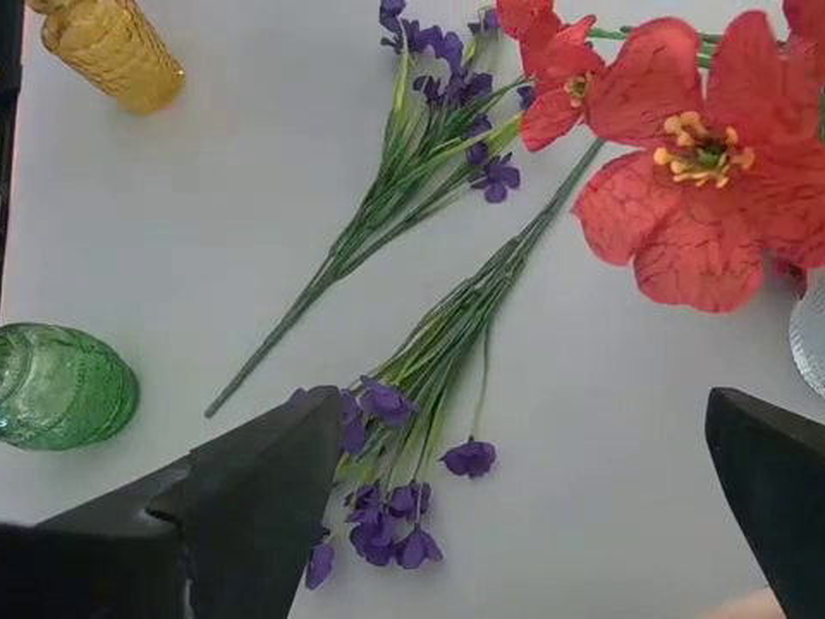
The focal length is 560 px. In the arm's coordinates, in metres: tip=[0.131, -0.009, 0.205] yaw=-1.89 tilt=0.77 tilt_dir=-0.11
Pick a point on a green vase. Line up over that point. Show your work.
Green vase: at (36, 386)
Where the gripper would land: (572, 493)
Gap right in the picture ≈ -0.284 m
Gap up in the picture ≈ 0.053 m
Picture right, in the arm's axes = (cos(yaw), sin(yaw)) = (cos(-1.89), sin(-1.89)) = (-0.314, -0.949)
Picture up, in the arm's axes = (-sin(yaw), cos(yaw)) = (0.949, -0.314)
Move = gap right × picture right + gap up × picture up = -0.284 × (-0.314, -0.949) + 0.053 × (0.949, -0.314) = (0.139, 0.253) m
Goal = tip + move = (0.131, -0.009) + (0.139, 0.253) = (0.270, 0.244) m
Length of the move = √(0.139² + 0.253²) = 0.289 m
Lined up to begin with (within 0.02 m)? 0.289 ≥ 0.02, so no
